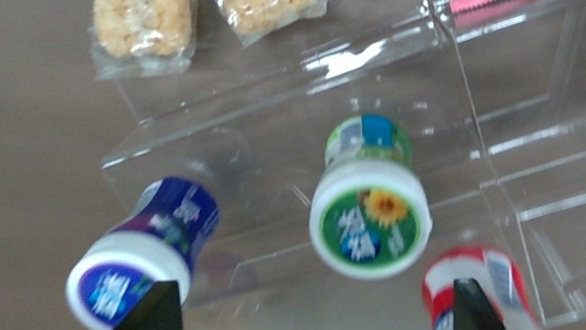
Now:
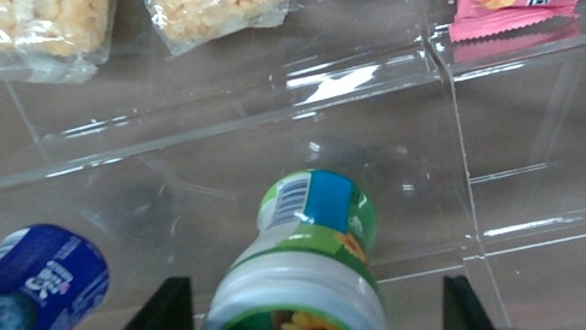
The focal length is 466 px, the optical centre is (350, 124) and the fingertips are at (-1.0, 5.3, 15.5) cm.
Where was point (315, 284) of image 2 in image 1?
[380, 173]
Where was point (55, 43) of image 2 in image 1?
[160, 46]
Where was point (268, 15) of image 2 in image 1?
[314, 7]
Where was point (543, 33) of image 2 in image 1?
out of view
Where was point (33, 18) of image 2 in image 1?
[142, 29]
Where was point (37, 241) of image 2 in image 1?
[173, 185]
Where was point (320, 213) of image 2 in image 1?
[373, 138]
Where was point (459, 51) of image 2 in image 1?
[459, 18]
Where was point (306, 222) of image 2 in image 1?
[365, 144]
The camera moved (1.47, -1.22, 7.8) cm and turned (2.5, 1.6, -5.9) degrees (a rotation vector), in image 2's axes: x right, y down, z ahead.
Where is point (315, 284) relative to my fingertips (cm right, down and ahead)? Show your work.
In image 1: (380, 173)
Lens distortion: small
Without the rotation = (380, 173) rotated by (-2.5, -1.6, 5.9) degrees = (361, 196)
Parallax in y = 196 − 284 = -88 px
Pixels from centre = 196 − 124 = 72 px
Depth = (focal length × move down − pixels from centre × move ahead) / parallax = (466 × (-1.22) − 72 × 7.8) / (-88) = (-568.52 − 561.6) / (-88) = -1130.12 / (-88) = 12.8 cm
Right of the camera = (x − centre x) × depth / focal length = (315 − 350) × 12.8 / 466 = -1.0 cm
Down from the camera = (y − centre y) × depth / focal length = (284 − 124) × 12.8 / 466 = 4.4 cm
Offset = (right, down, depth) − fingertips = (-1.0, 4.4, 12.8) − (-1.0, 5.3, 15.5) = (0.0, -0.9, -2.7) cm
Is that point where the fingertips would close? maybe
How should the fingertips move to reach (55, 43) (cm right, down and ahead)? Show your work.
In image 1: (160, 46)
Lens distortion: small
Without the rotation = (160, 46) rotated by (-2.5, -1.6, 5.9) degrees = (154, 46)
Parallax in x = 154 − 55 = 99 px
Pixels from centre = 154 − 350 = -196 px
Depth = (focal length × move right − pixels from centre × move ahead) / parallax = (466 × 1.47 − (-196) × 7.8) / 99 = (685.02 − (-1528.8)) / 99 = 2213.82 / 99 = 22.4 cm
Right of the camera ≈ -14.4 cm
Down from the camera ≈ -3.9 cm
Offset = (right, down, depth) − fingertips = (-14.4, -3.9, 22.4) − (-1.0, 5.3, 15.5) = (-13.4, -9.2, 6.9) cm
Is that point where the fingertips would close? no
